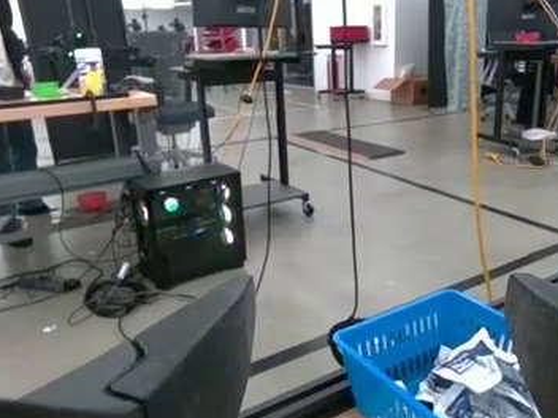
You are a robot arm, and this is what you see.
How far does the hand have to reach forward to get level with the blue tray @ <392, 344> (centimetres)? Roughly 20.2 cm ahead of the tips.
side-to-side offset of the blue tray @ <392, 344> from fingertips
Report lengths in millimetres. My estimate is 32 mm to the right.
